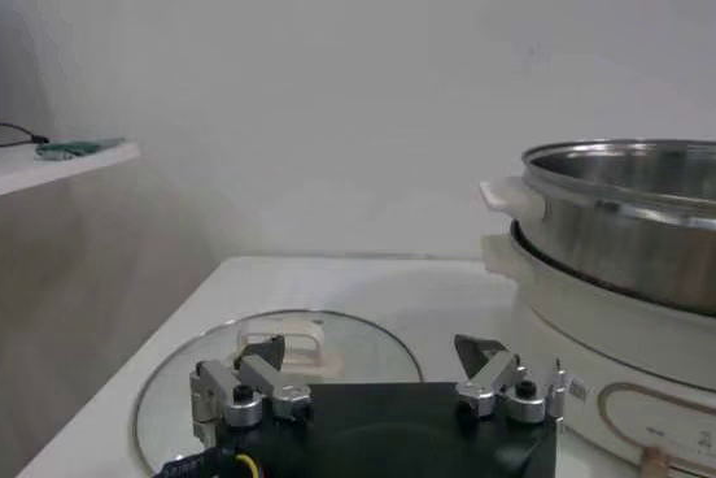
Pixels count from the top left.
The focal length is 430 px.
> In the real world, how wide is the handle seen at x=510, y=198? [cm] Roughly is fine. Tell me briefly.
roughly 5 cm
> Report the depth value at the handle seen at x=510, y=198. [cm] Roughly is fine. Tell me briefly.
36 cm from the camera.
